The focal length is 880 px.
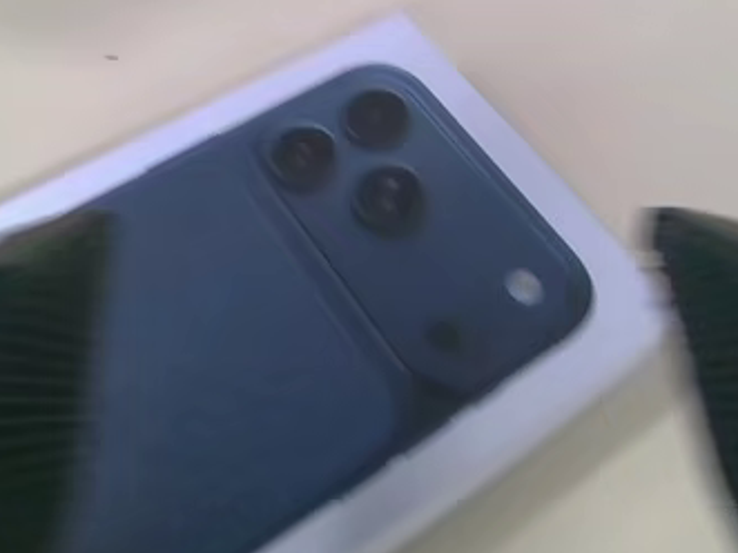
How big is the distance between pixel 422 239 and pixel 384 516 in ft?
0.183

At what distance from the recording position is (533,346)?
0.181m

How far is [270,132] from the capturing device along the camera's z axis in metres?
0.197

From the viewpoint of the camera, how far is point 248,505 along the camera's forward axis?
161 mm

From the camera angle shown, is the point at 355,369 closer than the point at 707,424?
No

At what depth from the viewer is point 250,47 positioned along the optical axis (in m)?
0.220

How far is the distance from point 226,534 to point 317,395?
1.16 inches

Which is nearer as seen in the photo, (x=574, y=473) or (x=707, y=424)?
(x=707, y=424)

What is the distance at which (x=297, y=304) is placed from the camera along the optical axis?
0.176 m

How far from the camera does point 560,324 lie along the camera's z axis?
184 mm

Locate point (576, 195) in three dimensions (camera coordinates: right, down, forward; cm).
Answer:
(4.7, -1.9, 20.2)

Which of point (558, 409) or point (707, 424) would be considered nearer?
point (707, 424)

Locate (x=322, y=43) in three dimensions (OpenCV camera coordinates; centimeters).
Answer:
(-1.2, -6.0, 22.1)

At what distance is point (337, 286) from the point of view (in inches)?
7.04

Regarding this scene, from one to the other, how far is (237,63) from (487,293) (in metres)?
0.087

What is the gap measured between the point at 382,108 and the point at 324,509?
9.1cm

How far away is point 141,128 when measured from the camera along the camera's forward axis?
20.7 centimetres

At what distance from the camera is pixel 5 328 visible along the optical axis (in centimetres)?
7.1

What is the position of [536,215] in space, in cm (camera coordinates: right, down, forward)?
(3.6, -1.4, 19.6)

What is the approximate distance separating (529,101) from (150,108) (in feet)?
0.305
